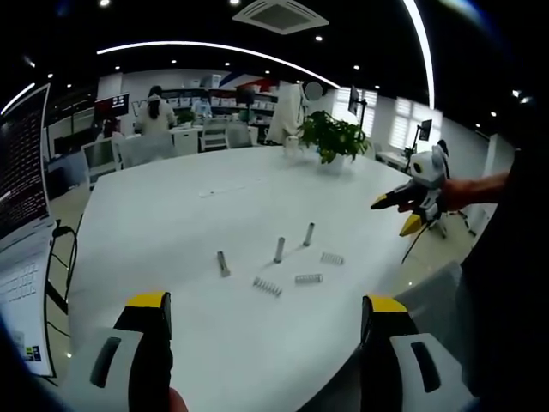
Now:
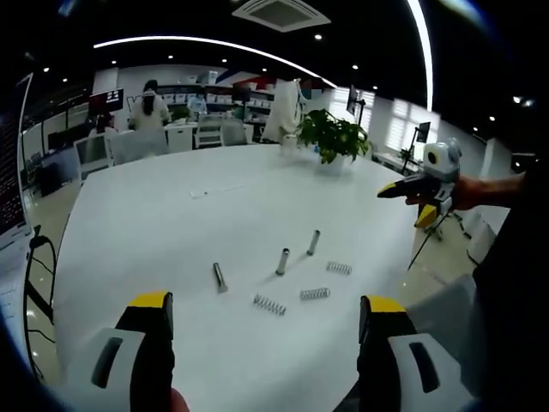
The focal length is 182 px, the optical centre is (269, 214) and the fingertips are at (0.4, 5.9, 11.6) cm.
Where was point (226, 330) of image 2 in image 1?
[228, 308]
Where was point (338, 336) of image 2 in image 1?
[330, 317]
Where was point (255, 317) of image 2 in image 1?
[254, 298]
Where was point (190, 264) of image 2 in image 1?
[197, 254]
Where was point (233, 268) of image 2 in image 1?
[236, 256]
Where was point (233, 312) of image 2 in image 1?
[234, 293]
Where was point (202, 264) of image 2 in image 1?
[206, 253]
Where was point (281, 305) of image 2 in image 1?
[278, 287]
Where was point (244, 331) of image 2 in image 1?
[244, 309]
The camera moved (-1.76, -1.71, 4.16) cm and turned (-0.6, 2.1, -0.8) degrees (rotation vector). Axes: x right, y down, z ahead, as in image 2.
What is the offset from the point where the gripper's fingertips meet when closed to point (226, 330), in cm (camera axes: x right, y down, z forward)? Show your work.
Same point in image 1: (228, 308)
Lens distortion: too large to triangulate
Depth ≈ 21.5 cm
Right of the camera ≈ -6.1 cm
Down from the camera ≈ 16.3 cm
From the fingertips = (right, down, depth) - fingertips = (-6.1, 16.3, 21.5) - (0.4, 5.9, 11.6) = (-6.5, 10.4, 9.9) cm
Between the fingers? no
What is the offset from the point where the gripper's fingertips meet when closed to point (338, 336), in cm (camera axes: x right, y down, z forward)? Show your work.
Same point in image 1: (330, 317)
Lens distortion: too large to triangulate
Depth ≈ 21.8 cm
Right of the camera ≈ 10.5 cm
Down from the camera ≈ 18.7 cm
From the fingertips = (right, down, depth) - fingertips = (10.5, 18.7, 21.8) - (0.4, 5.9, 11.6) = (10.1, 12.8, 10.2) cm
Between the fingers? no
